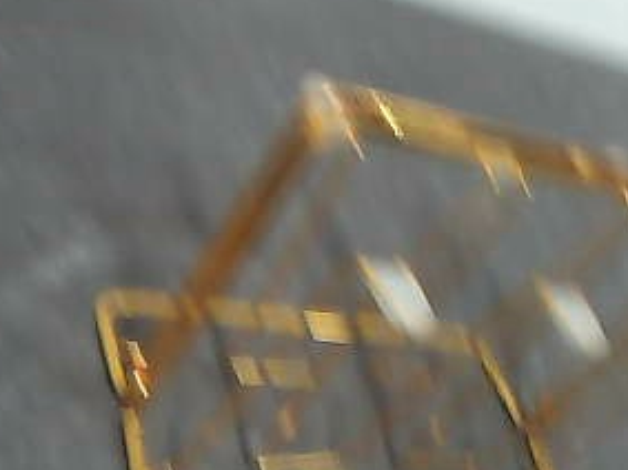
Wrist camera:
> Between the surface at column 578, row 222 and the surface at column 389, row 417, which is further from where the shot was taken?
I think the surface at column 578, row 222.
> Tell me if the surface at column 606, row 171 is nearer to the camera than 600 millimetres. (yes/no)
yes
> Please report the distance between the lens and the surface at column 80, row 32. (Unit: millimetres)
It's 593 millimetres away.
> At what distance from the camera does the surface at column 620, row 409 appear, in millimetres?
That's 603 millimetres.
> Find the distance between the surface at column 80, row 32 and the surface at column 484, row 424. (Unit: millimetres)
Close to 322 millimetres.
